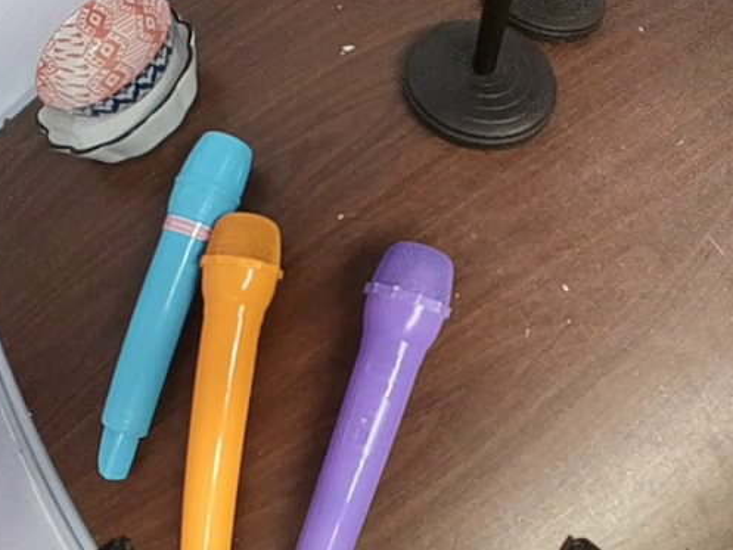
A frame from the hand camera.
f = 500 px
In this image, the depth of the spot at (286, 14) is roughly 38 centimetres.
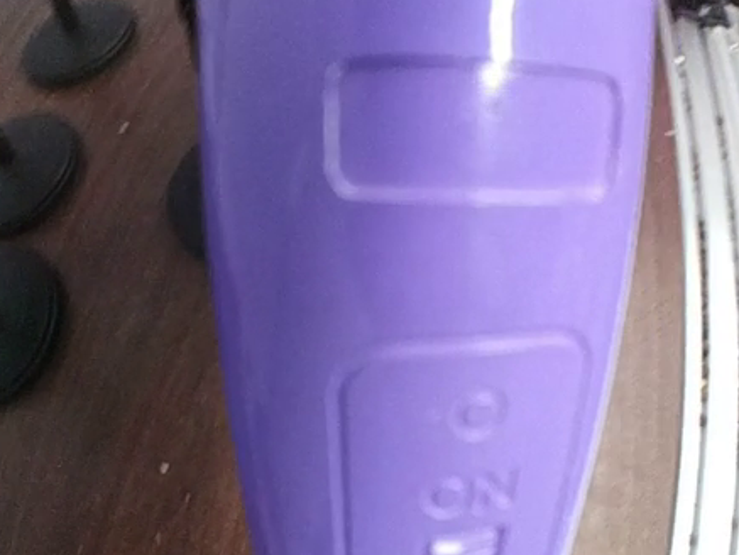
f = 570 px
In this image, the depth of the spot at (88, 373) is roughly 31 centimetres.
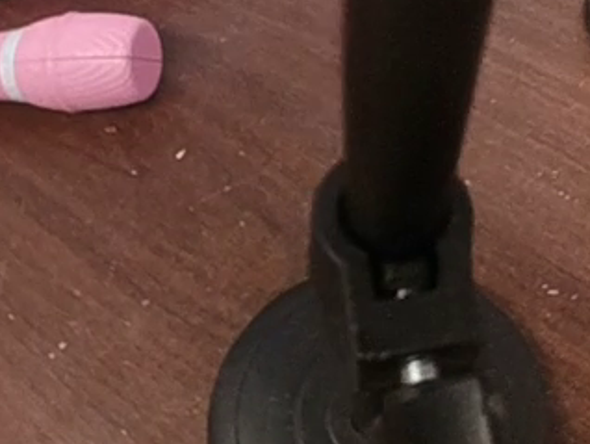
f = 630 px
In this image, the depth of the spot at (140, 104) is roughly 28 centimetres.
